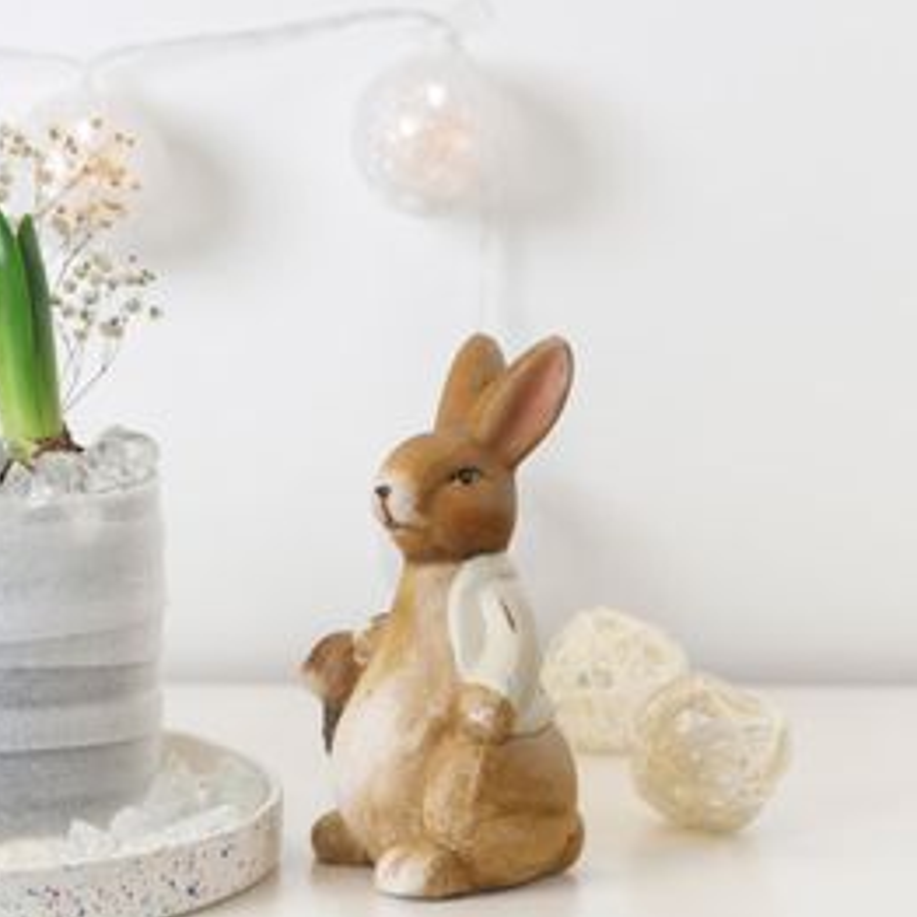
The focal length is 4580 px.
[request] How far do you reckon the brown glazed bunny seen at [453, 659] is from pixel [792, 159]?
[reply] Approximately 1.4 feet
[request] Determine whether the gypsophila sprig seen at [71, 239] is positioned farther from the camera than the brown glazed bunny seen at [453, 659].
[reply] Yep
[request] How far from the camera would you say pixel [792, 159] is?
[reply] Approximately 5.9 feet
